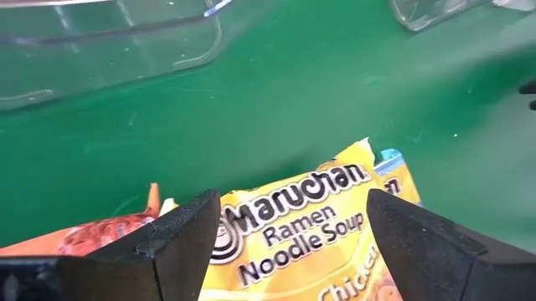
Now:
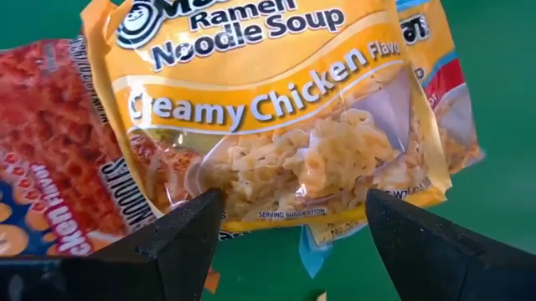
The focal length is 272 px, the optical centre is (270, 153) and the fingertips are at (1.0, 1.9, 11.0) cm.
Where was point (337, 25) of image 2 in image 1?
[360, 225]
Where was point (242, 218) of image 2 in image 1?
out of view
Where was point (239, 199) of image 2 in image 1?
out of view
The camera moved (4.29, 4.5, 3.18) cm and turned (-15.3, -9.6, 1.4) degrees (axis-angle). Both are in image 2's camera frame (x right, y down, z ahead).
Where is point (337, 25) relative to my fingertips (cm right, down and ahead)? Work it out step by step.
Match in image 1: (360, 225)
Lens distortion: small
With the camera's turn undone = (360, 225) rotated by (15.3, 9.6, -1.4) degrees = (411, 150)
Disparity in y = 150 − 25 = 125 px
Pixels from centre = 150 − 153 = -3 px
Depth = (focal length × move down − pixels from centre × move ahead) ÷ disparity = (272 × 4.5 − (-3) × 3.18) ÷ 125 = (1224 − (-9.54)) ÷ 125 = 1233.54 ÷ 125 = 9.9 cm
Right of the camera = (x − centre x) × depth ÷ focal length = (337 − 270) × 9.9 ÷ 272 = 2.4 cm
Down from the camera = (y − centre y) × depth ÷ focal length = (25 − 153) × 9.9 ÷ 272 = -4.7 cm
From the fingertips = (right, down, depth) − fingertips = (2.4, -4.7, 9.9) − (1.0, 1.9, 11.0) = (1.4, -6.6, -1.1) cm
Is that point where the fingertips would close? no
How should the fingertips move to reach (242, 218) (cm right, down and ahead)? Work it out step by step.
Match in image 1: out of view, so can't triangulate
Depth by eye ≈ 10.7 cm
Right of the camera = (x − centre x) × depth ÷ focal length = (242 − 270) × 10.7 ÷ 272 = -1.1 cm
Down from the camera = (y − centre y) × depth ÷ focal length = (218 − 153) × 10.7 ÷ 272 = 2.6 cm
From the fingertips = (right, down, depth) − fingertips = (-1.1, 2.6, 10.7) − (1.0, 1.9, 11.0) = (-2.1, 0.7, -0.3) cm
Is that point where the fingertips would close? maybe
